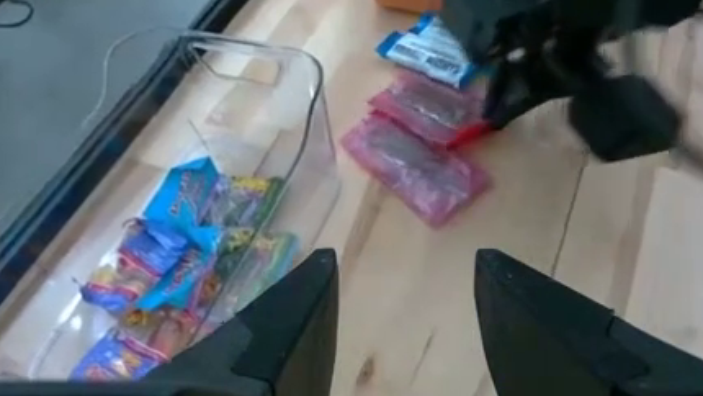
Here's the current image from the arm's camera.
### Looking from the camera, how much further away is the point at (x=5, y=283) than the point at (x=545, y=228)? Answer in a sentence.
It's 0.054m deeper.

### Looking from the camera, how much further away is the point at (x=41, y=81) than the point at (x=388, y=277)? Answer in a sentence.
It's 1.700m deeper.

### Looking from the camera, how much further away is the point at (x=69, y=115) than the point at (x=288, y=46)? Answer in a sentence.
It's 1.407m deeper.

